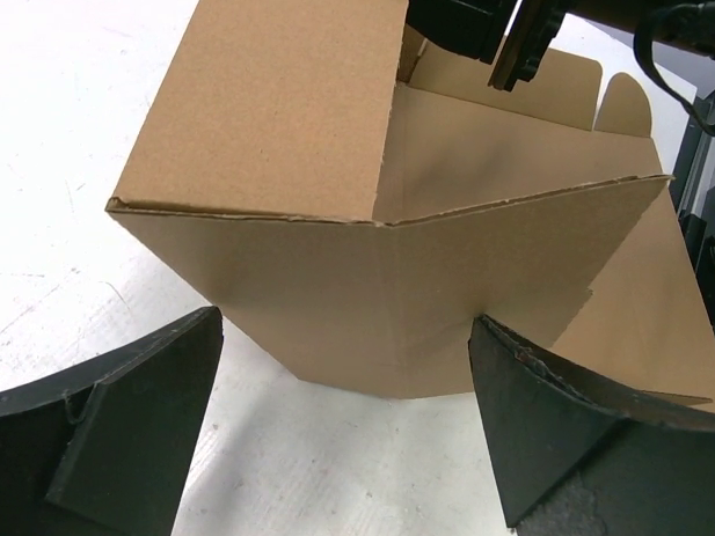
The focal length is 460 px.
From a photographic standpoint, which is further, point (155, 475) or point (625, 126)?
point (625, 126)

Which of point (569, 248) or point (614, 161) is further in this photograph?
point (614, 161)

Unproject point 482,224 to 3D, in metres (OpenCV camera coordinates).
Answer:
(0.028, -0.010, 0.102)

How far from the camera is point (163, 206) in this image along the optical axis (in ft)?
0.358

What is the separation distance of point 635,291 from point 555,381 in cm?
31.4

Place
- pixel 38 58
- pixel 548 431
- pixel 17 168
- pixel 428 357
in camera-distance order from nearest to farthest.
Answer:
pixel 548 431
pixel 428 357
pixel 17 168
pixel 38 58

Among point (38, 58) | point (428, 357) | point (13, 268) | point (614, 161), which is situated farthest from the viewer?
point (614, 161)

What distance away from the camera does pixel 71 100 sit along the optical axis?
12.37 inches

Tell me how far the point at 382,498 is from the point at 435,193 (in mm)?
215

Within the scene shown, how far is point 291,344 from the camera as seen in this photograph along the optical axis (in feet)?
0.634

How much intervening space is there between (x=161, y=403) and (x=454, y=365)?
0.123 m

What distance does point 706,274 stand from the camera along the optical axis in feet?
1.210

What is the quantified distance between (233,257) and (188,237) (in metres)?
0.013

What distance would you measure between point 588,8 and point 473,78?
228 mm

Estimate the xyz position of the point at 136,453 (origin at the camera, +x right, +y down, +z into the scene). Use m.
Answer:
(-0.047, 0.039, 0.095)

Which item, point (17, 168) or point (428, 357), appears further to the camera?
point (17, 168)

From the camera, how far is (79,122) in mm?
307

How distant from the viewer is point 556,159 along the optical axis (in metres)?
0.392

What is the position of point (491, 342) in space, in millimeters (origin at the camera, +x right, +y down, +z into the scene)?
(36, 20, 123)

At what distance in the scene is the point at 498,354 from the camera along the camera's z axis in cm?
11.7

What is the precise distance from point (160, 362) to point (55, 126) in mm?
276

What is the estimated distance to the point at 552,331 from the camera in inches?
6.43

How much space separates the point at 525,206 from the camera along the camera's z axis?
98 millimetres
